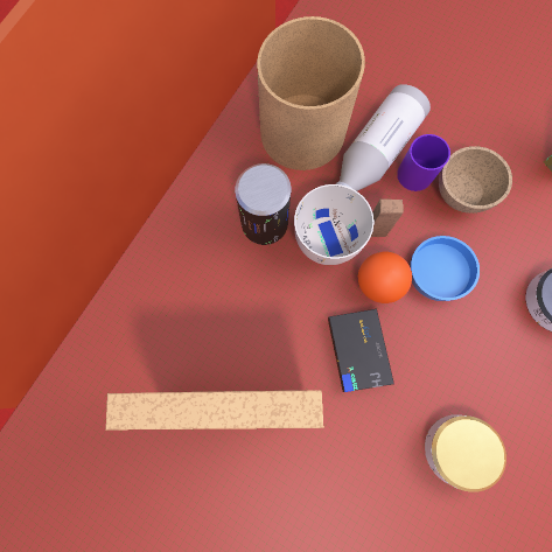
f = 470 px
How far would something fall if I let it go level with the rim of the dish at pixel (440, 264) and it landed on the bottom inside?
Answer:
2 cm
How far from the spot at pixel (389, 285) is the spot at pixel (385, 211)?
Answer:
9 cm
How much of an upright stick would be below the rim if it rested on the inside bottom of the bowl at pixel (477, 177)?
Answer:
4 cm
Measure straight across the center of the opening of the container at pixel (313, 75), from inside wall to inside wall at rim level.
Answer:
12 cm
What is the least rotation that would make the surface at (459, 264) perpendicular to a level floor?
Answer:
89 degrees
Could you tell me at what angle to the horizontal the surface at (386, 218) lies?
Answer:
90 degrees
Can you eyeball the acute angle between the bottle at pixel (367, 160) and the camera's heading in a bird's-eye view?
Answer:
34 degrees
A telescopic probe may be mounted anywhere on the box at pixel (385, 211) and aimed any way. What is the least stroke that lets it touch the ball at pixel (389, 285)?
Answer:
3 cm
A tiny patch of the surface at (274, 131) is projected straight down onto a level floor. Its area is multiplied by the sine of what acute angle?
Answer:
0 degrees
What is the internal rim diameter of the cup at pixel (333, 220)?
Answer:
9 cm
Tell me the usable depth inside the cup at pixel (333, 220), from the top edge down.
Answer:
7 cm
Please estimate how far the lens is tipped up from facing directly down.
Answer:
14 degrees
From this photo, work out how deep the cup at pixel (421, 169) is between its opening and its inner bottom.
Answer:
6 cm
